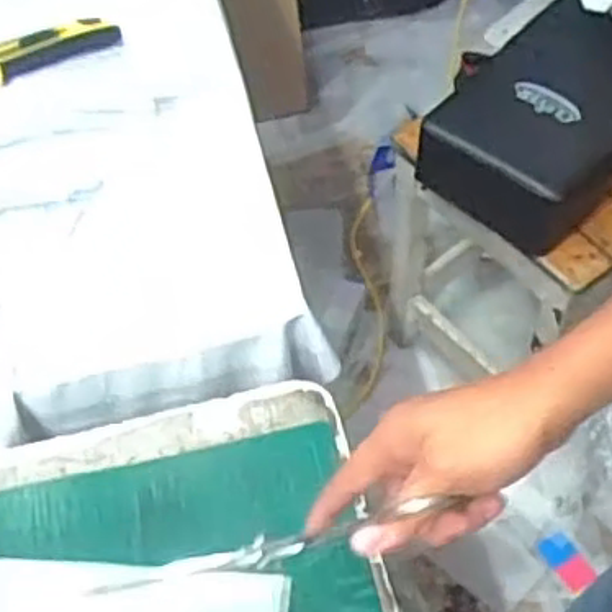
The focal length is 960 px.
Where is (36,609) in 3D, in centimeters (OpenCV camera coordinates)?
(-15.5, 17.6, 57.2)

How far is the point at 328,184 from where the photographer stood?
1.803 m

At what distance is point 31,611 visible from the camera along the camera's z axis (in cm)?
57.2

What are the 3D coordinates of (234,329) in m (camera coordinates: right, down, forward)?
(-0.049, 0.017, 0.683)

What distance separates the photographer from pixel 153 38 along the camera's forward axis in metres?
0.840

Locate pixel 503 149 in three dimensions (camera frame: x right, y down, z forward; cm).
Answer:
(22.4, -17.7, 107.9)

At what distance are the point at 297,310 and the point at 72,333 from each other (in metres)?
0.156

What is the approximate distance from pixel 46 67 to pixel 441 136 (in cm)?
47.2

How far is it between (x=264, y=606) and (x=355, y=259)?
117.8 cm

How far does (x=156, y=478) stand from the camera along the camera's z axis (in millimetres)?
616

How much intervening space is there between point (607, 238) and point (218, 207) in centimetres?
56.9

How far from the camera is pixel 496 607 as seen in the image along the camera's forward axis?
4.291 feet

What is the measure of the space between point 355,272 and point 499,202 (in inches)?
24.15

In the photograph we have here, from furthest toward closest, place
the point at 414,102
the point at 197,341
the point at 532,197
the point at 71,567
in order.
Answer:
1. the point at 414,102
2. the point at 532,197
3. the point at 197,341
4. the point at 71,567

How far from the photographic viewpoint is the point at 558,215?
43.06 inches

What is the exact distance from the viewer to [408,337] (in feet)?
5.129

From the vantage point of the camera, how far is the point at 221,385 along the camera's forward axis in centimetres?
71.2

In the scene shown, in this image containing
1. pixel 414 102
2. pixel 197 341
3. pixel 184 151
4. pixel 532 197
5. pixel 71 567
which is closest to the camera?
pixel 71 567

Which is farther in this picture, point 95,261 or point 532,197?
point 532,197

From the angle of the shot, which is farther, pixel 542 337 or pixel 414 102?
pixel 414 102

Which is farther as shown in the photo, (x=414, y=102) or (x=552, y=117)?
(x=414, y=102)

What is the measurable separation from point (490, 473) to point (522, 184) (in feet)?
2.159

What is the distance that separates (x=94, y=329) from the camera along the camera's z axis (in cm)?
68.7
